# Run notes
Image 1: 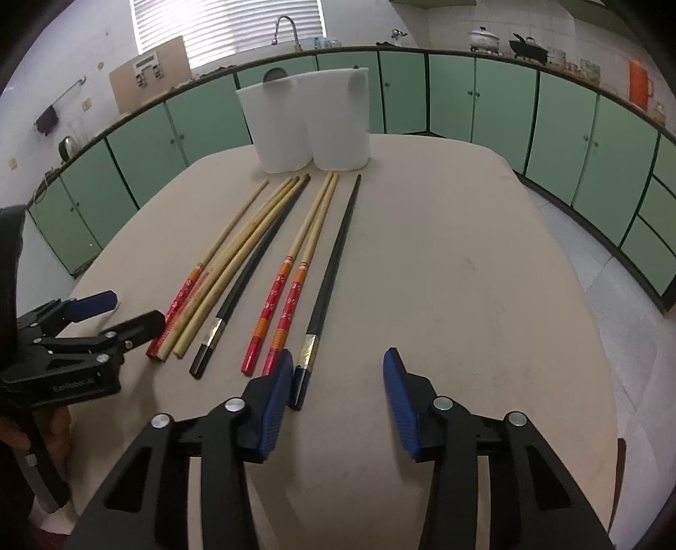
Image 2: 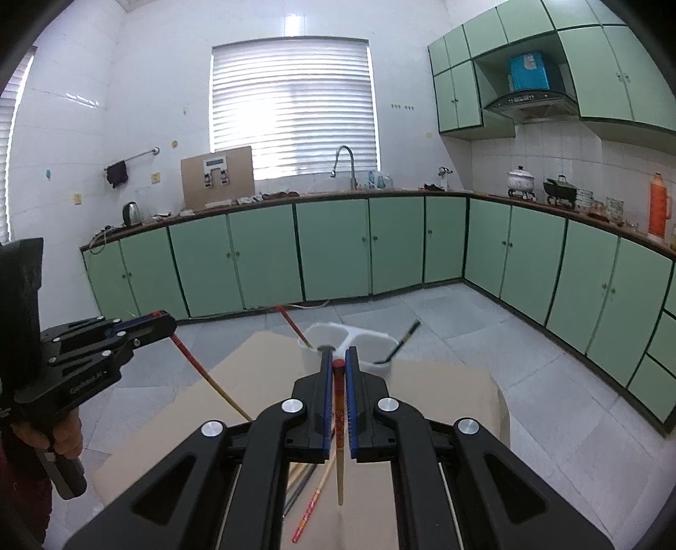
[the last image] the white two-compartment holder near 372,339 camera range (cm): 40.1
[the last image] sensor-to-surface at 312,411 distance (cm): 7.7
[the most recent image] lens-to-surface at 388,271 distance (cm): 185.9
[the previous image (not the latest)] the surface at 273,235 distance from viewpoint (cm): 20.8
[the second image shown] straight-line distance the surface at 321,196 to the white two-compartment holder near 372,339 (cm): 135.9
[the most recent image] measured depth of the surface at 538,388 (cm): 90.2
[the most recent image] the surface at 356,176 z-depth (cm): 210.1
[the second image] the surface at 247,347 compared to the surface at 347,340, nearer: surface at 347,340
